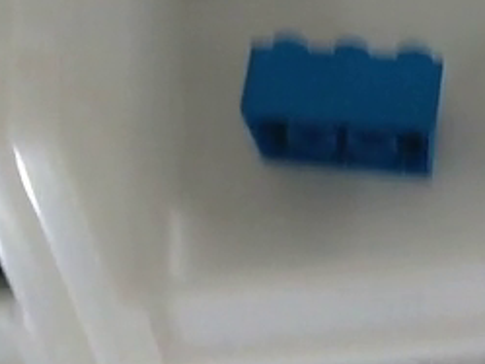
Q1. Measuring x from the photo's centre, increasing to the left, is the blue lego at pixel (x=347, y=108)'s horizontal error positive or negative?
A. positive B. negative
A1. B

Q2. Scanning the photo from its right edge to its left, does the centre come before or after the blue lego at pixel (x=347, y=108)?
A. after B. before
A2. A

